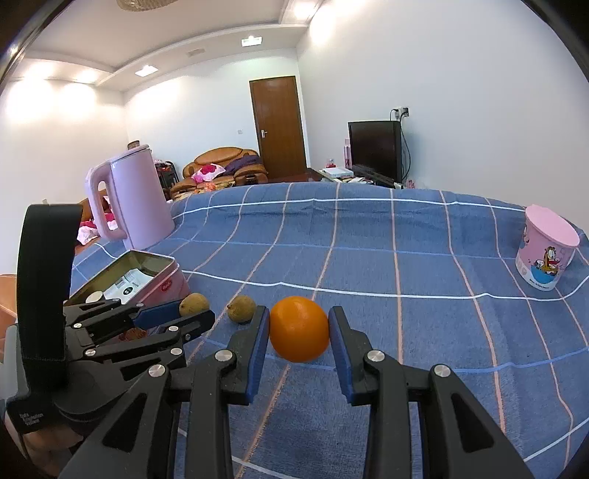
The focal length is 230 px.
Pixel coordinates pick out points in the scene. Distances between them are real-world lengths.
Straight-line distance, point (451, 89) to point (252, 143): 145.3 inches.
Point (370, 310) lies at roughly 8.1 inches from the camera.
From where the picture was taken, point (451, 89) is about 30.2 inches away.
